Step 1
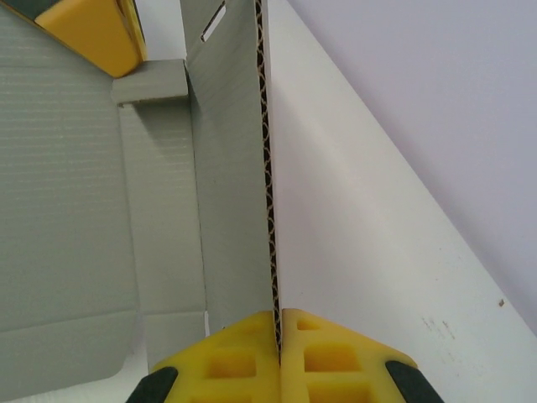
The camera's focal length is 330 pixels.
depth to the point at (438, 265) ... 408 millimeters
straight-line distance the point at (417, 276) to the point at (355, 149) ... 184 millimeters
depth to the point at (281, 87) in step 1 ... 453 millimeters
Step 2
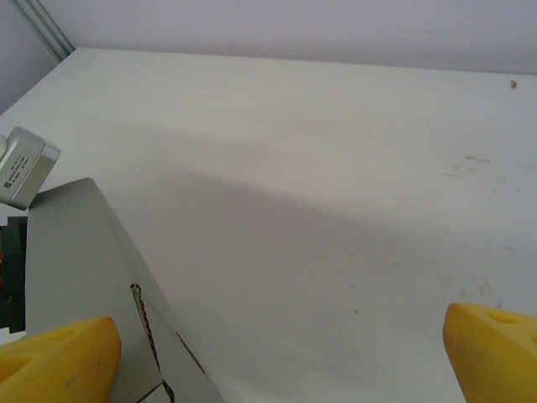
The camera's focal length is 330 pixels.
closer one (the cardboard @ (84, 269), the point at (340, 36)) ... The cardboard @ (84, 269)
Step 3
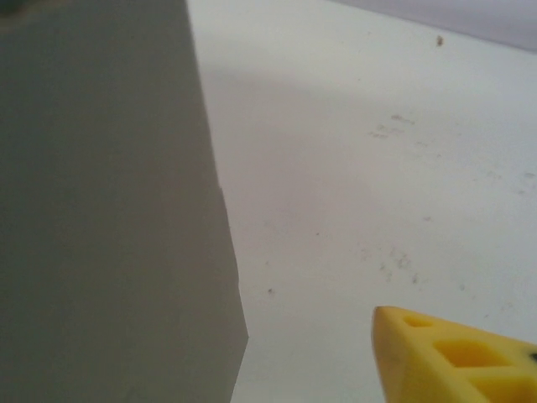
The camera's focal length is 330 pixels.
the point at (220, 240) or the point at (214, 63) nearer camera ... The point at (220, 240)
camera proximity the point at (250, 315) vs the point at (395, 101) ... The point at (250, 315)
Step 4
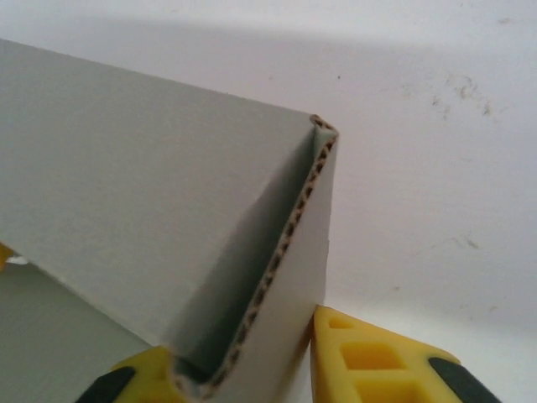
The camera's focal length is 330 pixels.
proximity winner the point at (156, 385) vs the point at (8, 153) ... The point at (156, 385)
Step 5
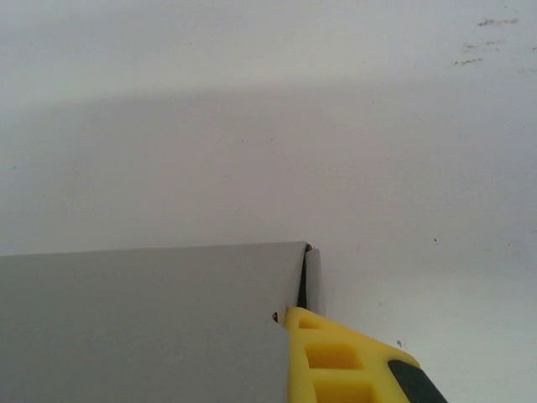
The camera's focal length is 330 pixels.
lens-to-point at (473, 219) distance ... 166 millimeters
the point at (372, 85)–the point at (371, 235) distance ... 90 millimeters
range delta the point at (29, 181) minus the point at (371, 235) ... 48 millimeters
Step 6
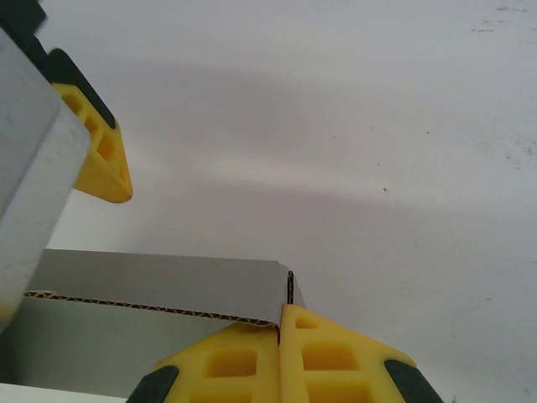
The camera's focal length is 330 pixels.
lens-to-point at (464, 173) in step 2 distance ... 314 millimeters
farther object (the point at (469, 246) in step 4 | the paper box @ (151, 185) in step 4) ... The point at (469, 246) in step 4
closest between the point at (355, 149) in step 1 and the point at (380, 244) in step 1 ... The point at (380, 244) in step 1
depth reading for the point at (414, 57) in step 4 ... 177 millimeters
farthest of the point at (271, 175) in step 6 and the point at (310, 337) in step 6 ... The point at (271, 175) in step 6
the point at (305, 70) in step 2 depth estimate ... 458 millimeters
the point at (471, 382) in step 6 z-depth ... 171 millimeters
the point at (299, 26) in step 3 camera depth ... 341 millimeters
